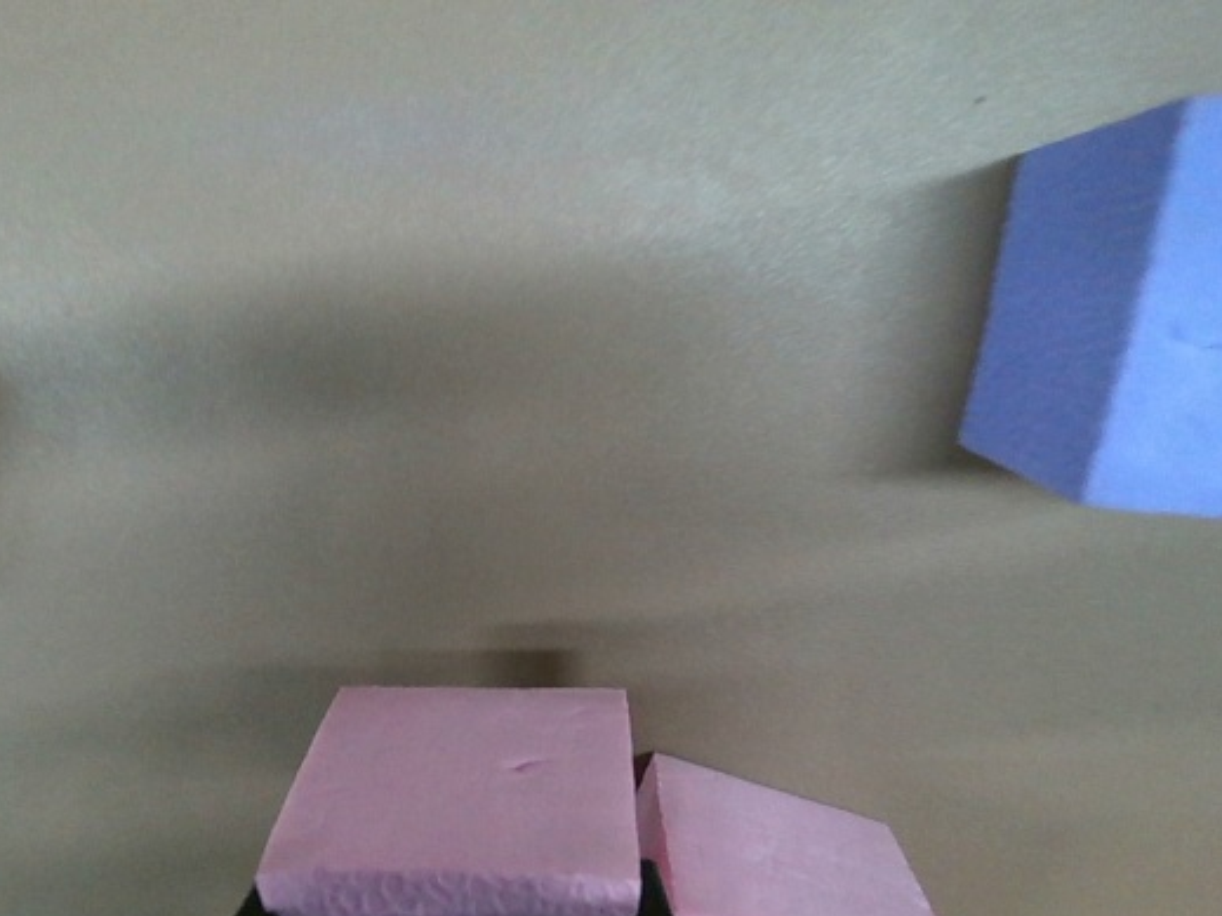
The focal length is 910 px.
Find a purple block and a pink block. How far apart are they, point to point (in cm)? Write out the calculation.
Purple block: pixel (1145, 304), depth ≈ 13.2 cm
Pink block: pixel (453, 907), depth ≈ 13.3 cm
Difference in the image plane ≈ 13.4 cm
Depth difference = 13.3 - 13.2 = 0.1 cm
Distance = √(difference in the image plane² + depth difference²) = √(13.4² + 0.1²) = 13.4 cm
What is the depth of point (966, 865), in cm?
22.8
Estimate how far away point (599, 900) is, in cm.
13.2
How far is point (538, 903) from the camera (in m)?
0.132
